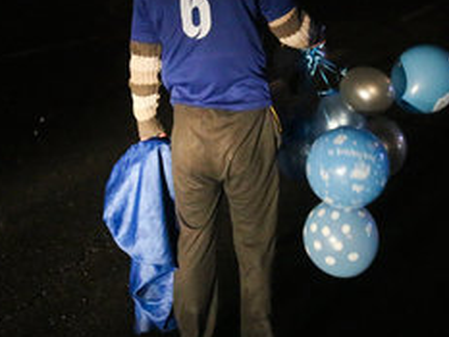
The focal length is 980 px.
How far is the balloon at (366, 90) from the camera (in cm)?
469.5
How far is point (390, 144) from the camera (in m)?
4.957
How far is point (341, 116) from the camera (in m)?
4.793
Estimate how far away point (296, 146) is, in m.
4.766
